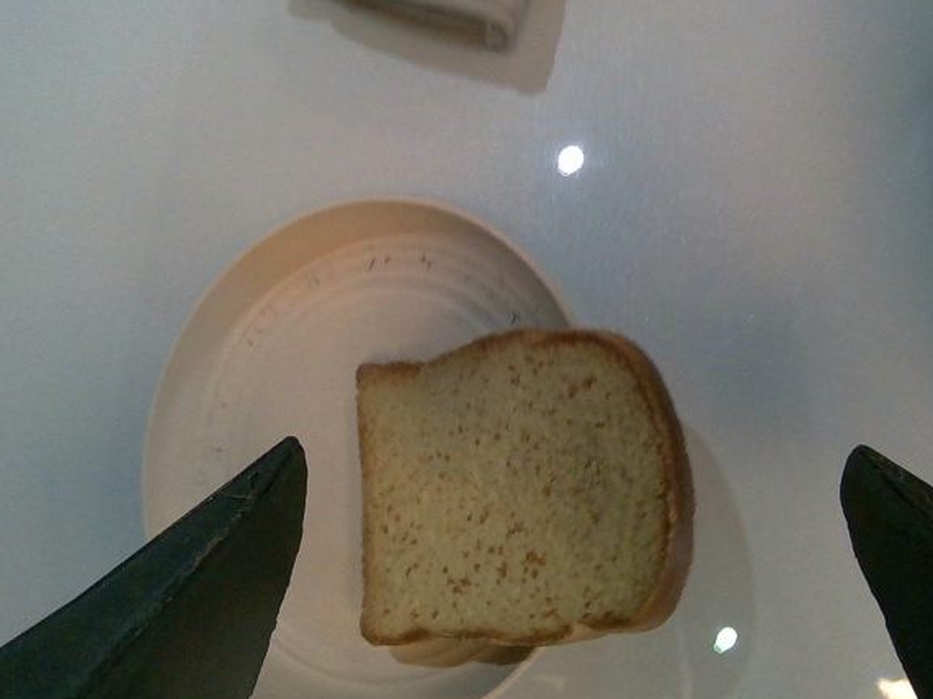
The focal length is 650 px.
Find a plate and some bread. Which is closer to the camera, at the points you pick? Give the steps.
Plate: at (365, 280), depth ≈ 30.7 cm
Bread: at (528, 495), depth ≈ 22.3 cm
Compare the depths: 22.3 < 30.7
Closer: bread
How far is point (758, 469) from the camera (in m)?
0.25
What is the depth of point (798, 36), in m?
0.28
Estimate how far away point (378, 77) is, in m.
0.35
